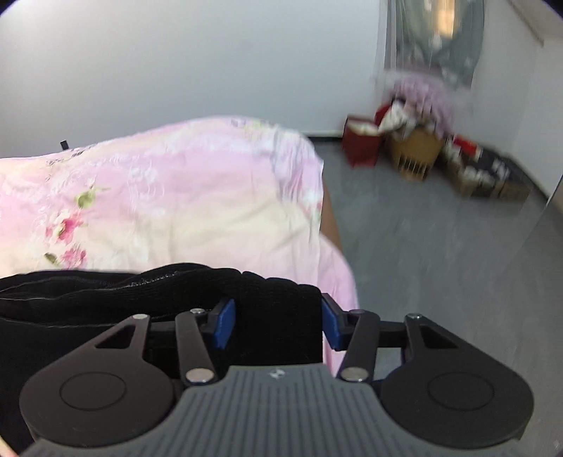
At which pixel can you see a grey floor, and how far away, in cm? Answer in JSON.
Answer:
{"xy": [440, 245], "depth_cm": 115.3}

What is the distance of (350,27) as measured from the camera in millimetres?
1147

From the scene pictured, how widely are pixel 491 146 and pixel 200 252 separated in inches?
102.92

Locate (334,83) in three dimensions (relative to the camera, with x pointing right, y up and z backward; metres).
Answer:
(0.340, 0.949, -1.416)

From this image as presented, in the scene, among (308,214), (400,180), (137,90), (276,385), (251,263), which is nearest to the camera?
(276,385)

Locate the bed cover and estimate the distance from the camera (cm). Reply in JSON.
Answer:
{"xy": [194, 196], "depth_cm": 38.7}

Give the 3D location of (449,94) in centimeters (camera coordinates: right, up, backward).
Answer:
(125.4, 105.2, -143.7)

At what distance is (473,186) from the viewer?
4.372 ft

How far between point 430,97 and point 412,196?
614 millimetres

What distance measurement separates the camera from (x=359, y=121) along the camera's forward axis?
5.284ft

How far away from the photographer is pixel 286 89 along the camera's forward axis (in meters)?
1.41

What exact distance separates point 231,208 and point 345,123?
1516mm

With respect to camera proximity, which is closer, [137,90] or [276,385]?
[276,385]

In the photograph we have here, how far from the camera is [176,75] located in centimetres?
119.9

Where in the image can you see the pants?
[106, 302]

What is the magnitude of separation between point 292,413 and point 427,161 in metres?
1.74

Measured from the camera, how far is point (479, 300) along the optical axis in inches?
36.51

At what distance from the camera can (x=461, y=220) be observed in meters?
1.27

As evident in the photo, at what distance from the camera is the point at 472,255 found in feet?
3.62

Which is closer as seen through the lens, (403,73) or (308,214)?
(308,214)
